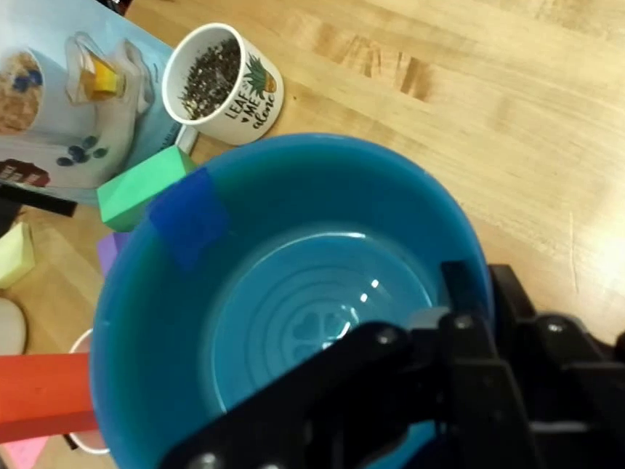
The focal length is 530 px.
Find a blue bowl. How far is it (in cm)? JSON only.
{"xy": [311, 271], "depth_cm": 21.2}
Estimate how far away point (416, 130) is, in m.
0.381
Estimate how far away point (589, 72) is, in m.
0.332
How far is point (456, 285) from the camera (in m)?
0.151
